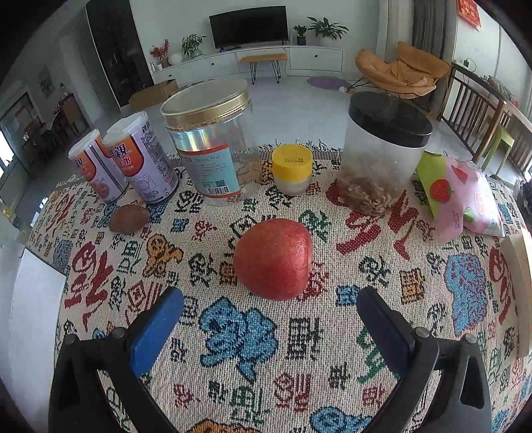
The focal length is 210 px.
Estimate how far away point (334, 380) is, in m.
0.13
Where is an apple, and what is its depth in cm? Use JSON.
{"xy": [272, 259], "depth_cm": 13.4}
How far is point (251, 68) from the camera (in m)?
1.75
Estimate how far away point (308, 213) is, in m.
0.23
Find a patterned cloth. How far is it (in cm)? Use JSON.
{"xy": [242, 363], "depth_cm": 14.9}
